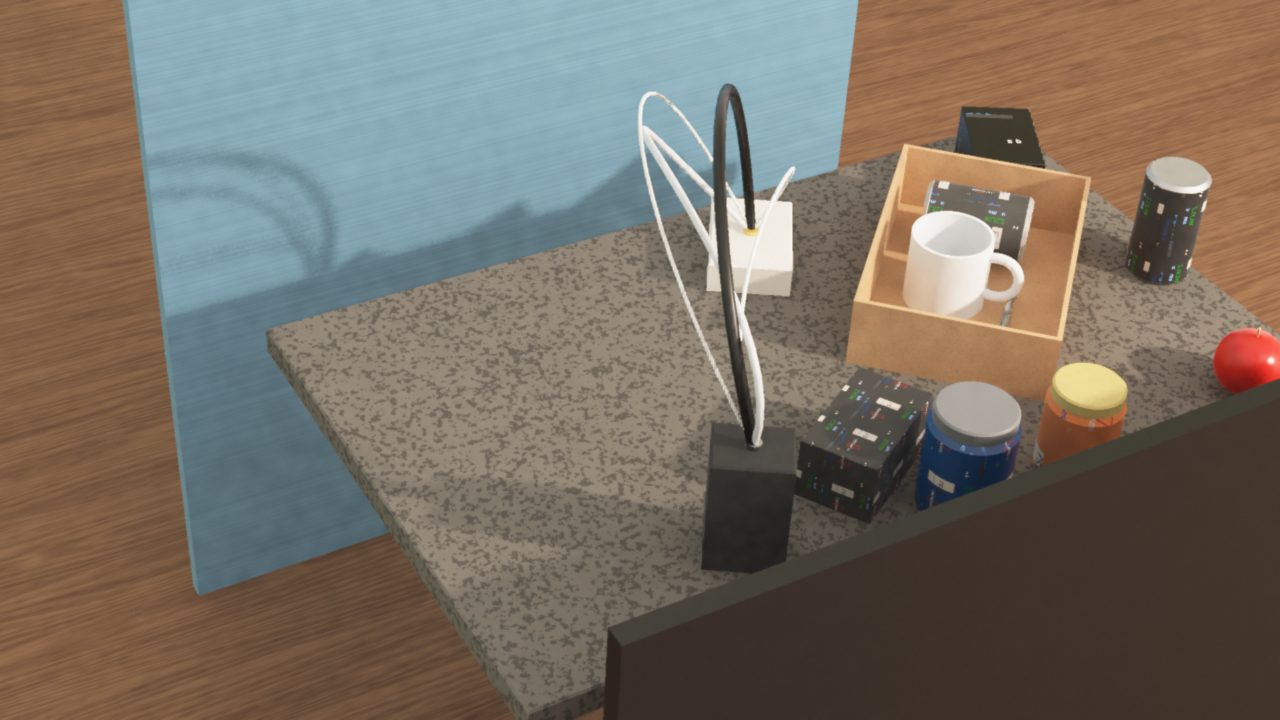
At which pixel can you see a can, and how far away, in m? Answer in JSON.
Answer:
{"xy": [1167, 220], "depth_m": 2.102}

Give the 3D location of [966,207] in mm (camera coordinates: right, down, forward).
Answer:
(337, -158, 2126)

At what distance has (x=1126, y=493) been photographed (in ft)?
5.302

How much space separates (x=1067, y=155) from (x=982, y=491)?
2133 millimetres

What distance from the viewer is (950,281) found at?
2.052 m

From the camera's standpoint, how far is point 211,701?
2491mm

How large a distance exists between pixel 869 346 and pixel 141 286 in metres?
1.512

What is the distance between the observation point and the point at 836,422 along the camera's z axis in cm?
184.9

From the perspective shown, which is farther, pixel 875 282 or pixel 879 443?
pixel 875 282

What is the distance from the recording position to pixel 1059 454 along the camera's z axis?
1.865m

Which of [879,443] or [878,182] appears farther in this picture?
[878,182]

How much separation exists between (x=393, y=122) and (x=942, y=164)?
63.1cm

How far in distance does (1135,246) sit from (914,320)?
0.316 m

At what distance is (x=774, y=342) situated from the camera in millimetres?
2046

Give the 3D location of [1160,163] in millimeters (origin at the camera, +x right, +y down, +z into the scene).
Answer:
(535, -202, 2114)

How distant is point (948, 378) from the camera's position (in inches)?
78.92

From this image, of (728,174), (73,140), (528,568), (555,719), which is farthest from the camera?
(73,140)

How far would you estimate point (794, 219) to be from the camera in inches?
87.44
